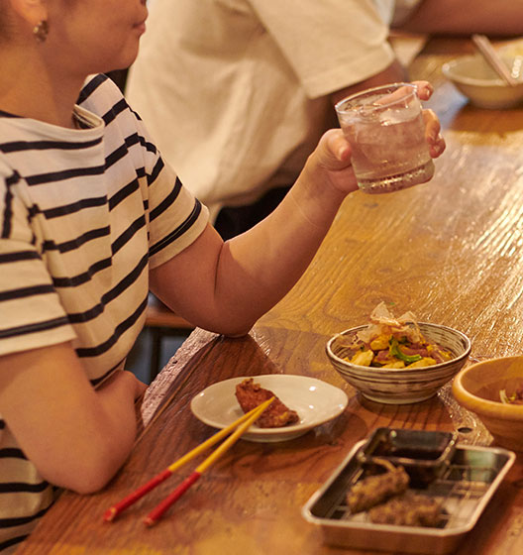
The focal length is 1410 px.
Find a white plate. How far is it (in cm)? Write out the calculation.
Position in the image: (289, 393)
Edge pixels: (190, 405), (347, 401)
Size in the image = sqrt((347 - 190)**2 + (405 - 401)**2) = 157 px
Actual size ~ 15.5 cm
Distance = focal length * actual size / size in the image = 1410 * 15.5 / 157 = 139.2 cm
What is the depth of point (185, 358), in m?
1.55
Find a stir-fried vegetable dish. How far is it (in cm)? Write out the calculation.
Position in the image: (393, 343)
Edge pixels: (347, 337), (451, 353)
Size in the image = sqrt((451 - 347)**2 + (353 - 337)**2) = 105 px
Actual size ~ 10.6 cm
Distance = focal length * actual size / size in the image = 1410 * 10.6 / 105 = 142.3 cm
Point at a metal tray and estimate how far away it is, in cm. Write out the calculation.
Position in the image: (445, 488)
Edge pixels: (306, 519), (512, 464)
Size in the image = sqrt((512 - 306)**2 + (519 - 464)**2) = 213 px
Actual size ~ 17.9 cm
Distance = focal length * actual size / size in the image = 1410 * 17.9 / 213 = 118.5 cm
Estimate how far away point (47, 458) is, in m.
1.30
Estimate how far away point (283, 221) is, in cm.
161.9
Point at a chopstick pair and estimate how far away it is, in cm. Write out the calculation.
Position in the image: (186, 459)
Edge pixels: (105, 520), (273, 399)
Size in the image = sqrt((273 - 105)**2 + (520 - 399)**2) = 207 px
Actual size ~ 18.5 cm
Distance = focal length * actual size / size in the image = 1410 * 18.5 / 207 = 126.0 cm
